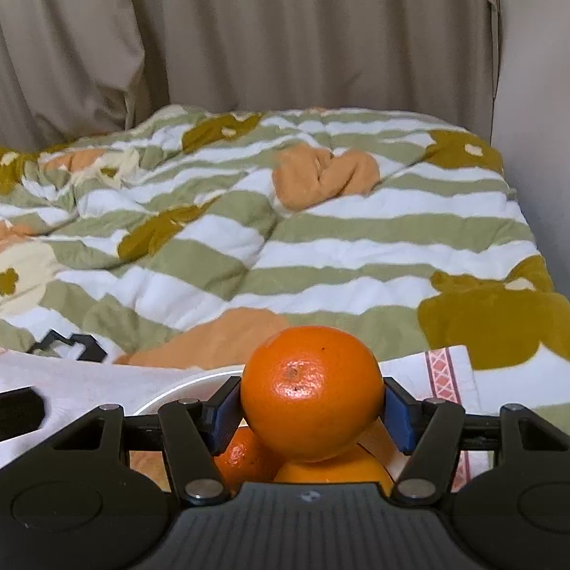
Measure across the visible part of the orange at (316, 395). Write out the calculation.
True span: about 4.7 cm
Endpoints: (257, 347), (362, 433)
Apparent span = sqrt((362 - 257)^2 + (433 - 347)^2) = 136 px
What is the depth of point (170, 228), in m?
0.606
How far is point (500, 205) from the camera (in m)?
0.594
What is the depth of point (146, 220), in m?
0.673
